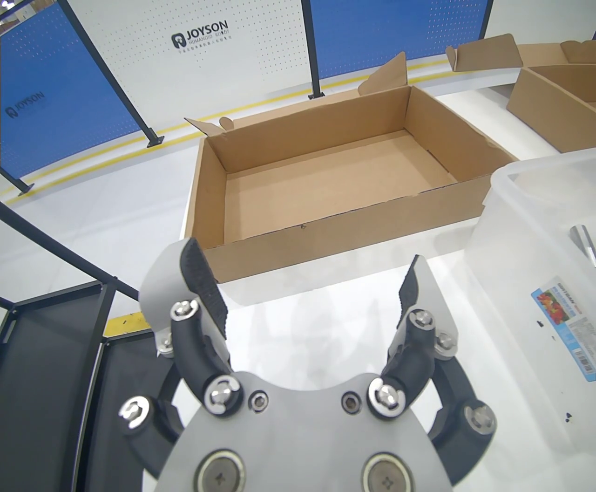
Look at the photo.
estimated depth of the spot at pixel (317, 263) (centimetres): 24.6
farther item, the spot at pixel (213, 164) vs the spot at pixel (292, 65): spot at pixel (292, 65)
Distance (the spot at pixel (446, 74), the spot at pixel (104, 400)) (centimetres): 268.5
